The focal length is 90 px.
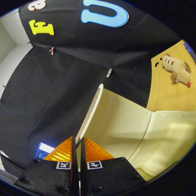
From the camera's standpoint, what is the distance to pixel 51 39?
0.735m

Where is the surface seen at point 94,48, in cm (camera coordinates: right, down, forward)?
(-0.5, -58.5, 79.0)

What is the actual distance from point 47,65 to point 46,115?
2.222 ft

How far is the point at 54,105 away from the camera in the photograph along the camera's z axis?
77.2 centimetres

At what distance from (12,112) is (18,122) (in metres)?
0.174

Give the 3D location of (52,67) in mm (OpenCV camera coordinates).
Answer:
(-505, -415, 872)

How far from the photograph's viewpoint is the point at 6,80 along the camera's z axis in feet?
2.533

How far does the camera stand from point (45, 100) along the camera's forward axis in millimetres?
777

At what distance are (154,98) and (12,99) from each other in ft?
4.531

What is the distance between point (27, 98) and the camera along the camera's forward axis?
747mm

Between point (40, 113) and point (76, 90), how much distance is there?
452 mm

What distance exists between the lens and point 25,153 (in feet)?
1.872

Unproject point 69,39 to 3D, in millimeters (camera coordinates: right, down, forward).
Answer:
(-251, -707, 700)

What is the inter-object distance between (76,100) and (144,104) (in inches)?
29.08

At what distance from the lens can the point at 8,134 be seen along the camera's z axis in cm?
57.1

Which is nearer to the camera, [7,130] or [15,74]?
[7,130]

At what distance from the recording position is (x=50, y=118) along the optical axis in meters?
0.748

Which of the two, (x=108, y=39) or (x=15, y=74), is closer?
(x=108, y=39)

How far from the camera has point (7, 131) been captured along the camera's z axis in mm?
583

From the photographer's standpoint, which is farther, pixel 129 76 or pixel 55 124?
pixel 129 76

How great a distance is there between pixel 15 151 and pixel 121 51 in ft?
5.859
